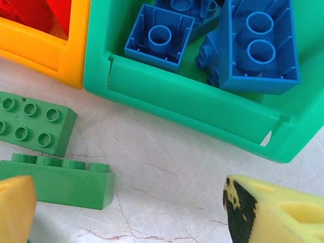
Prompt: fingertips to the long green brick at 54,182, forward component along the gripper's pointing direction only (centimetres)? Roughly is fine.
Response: 3

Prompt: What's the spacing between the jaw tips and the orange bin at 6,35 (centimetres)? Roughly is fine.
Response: 12

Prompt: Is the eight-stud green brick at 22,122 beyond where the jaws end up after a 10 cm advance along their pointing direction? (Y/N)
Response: N

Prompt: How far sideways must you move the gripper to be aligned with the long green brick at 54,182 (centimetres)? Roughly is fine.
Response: left: 4

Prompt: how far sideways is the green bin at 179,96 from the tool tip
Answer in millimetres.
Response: right: 27

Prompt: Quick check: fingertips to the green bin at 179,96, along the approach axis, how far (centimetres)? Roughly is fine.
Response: 5

